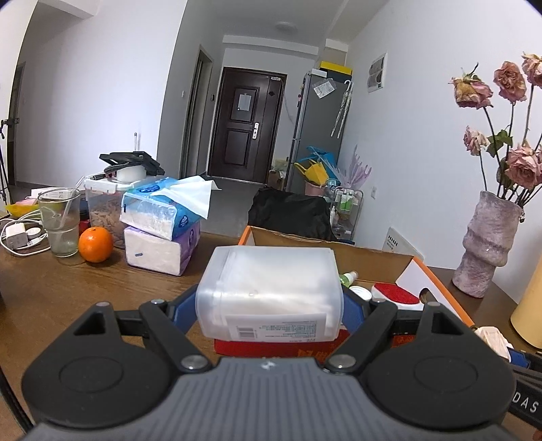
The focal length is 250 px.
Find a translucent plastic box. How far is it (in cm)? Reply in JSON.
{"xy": [269, 292], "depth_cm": 12.1}
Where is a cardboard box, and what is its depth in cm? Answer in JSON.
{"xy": [437, 282], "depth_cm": 34.7}
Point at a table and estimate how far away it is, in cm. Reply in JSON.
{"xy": [68, 288], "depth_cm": 27.6}
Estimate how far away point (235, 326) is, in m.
0.120
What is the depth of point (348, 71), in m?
2.608
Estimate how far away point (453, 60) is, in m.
0.819
